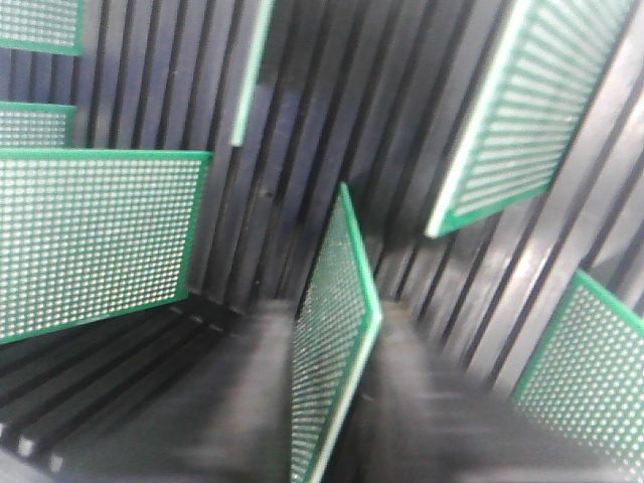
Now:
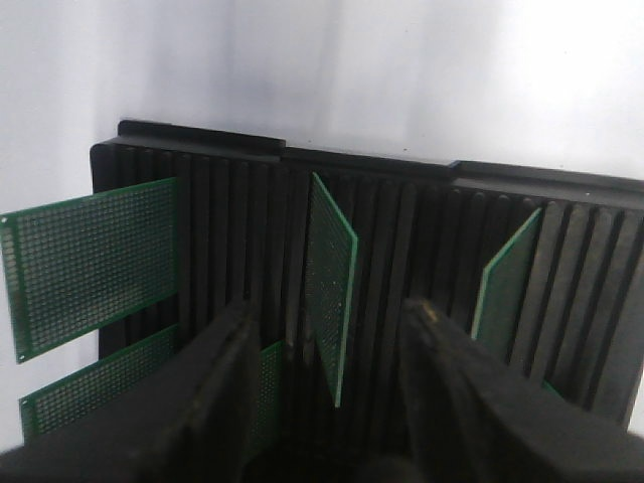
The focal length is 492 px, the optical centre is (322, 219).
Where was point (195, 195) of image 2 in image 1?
out of view
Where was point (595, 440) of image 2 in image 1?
on the gripper
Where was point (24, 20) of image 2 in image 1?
out of view
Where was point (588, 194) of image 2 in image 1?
out of view
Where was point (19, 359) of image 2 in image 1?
out of view
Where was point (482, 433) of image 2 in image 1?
on the gripper
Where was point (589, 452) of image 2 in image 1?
on the gripper
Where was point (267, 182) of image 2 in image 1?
out of view
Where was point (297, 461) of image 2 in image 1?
[202, 328]
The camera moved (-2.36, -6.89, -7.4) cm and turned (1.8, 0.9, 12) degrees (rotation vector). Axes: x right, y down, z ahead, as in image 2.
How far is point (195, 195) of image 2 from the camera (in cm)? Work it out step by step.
Same point in image 1: out of view, so can't triangulate
Depth ≈ 23.3 cm
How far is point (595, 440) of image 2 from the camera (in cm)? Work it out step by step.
Same point in image 1: it moves with the camera, so can't triangulate
Depth ≈ 6.4 cm
